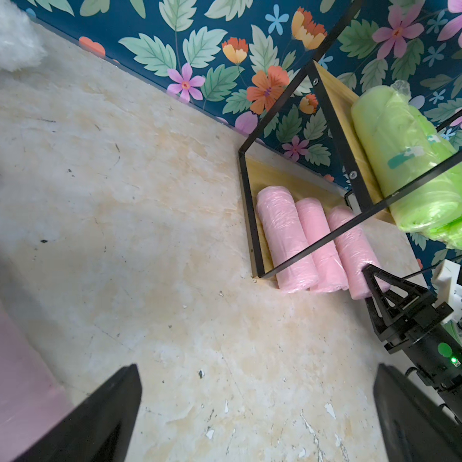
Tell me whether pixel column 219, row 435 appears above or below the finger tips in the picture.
below
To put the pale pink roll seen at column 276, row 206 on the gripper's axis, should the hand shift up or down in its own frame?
down
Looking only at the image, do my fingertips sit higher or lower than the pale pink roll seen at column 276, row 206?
lower
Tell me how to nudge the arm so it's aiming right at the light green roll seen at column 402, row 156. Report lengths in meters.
0.12m right, 0.04m up
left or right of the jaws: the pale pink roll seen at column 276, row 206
right
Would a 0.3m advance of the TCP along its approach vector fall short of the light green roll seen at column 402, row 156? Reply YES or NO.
NO
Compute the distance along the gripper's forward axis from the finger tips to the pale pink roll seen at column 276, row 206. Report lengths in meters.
around 0.27m
